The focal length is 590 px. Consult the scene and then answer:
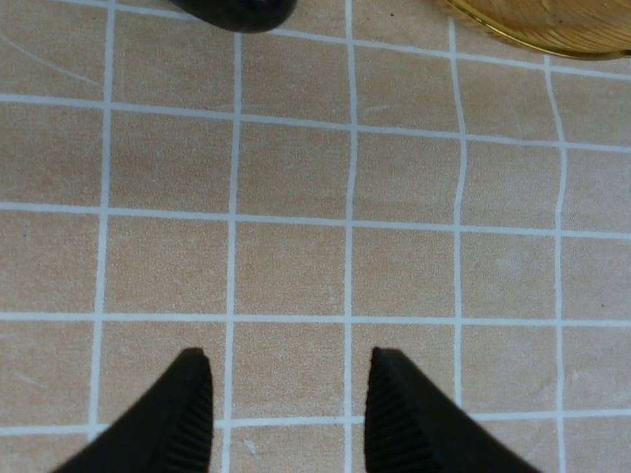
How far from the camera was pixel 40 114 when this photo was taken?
20.3 centimetres

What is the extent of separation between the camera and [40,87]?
0.669 ft

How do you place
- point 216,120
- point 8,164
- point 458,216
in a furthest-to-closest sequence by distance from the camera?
point 458,216, point 216,120, point 8,164

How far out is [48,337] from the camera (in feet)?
0.64

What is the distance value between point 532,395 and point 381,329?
0.234ft

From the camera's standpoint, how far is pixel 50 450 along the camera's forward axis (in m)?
0.19

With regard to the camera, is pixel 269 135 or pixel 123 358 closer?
pixel 123 358

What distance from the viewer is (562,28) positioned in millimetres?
269

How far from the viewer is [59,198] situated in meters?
0.20

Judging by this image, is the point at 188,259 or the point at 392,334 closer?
the point at 188,259

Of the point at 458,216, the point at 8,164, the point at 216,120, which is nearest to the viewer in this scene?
the point at 8,164

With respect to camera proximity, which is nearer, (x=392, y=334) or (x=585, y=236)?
(x=392, y=334)

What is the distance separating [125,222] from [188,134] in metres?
0.04

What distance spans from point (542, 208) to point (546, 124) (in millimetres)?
38

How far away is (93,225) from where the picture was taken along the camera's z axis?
8.04 inches

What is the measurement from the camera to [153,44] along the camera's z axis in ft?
0.72

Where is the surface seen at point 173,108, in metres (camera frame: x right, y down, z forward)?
(-0.052, -0.047, 0.218)

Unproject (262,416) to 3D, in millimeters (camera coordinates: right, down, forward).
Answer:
(-19, 66, 215)

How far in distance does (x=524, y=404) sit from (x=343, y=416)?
7.9 centimetres

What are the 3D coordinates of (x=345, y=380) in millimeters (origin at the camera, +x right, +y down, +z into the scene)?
(11, 55, 226)

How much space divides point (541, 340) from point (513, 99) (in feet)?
0.34

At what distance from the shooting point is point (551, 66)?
273 millimetres

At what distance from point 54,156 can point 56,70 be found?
0.102 ft
